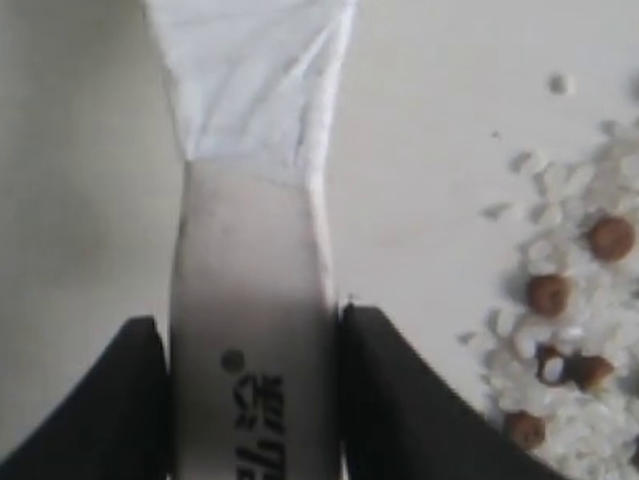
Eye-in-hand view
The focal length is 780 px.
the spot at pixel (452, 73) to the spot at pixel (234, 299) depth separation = 32 mm
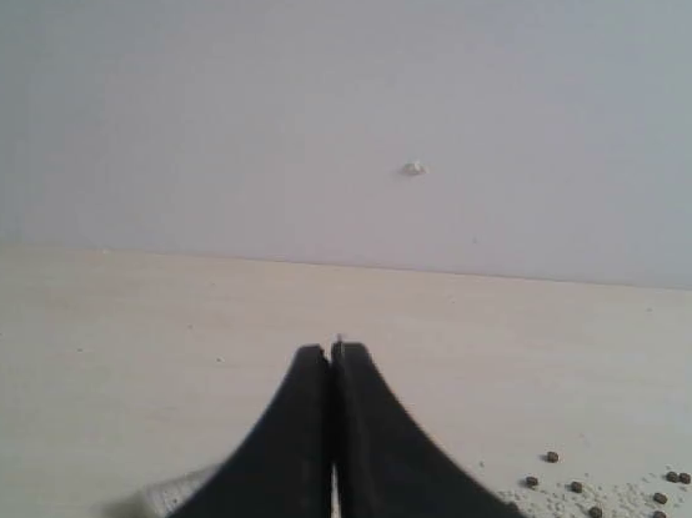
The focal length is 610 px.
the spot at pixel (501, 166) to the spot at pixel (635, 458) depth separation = 208 mm
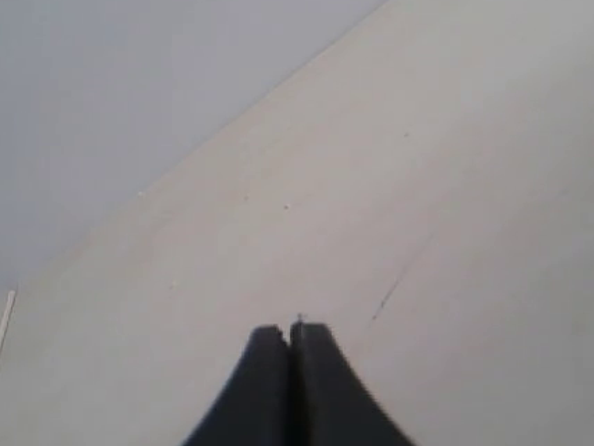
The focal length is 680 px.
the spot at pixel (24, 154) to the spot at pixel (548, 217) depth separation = 297 mm
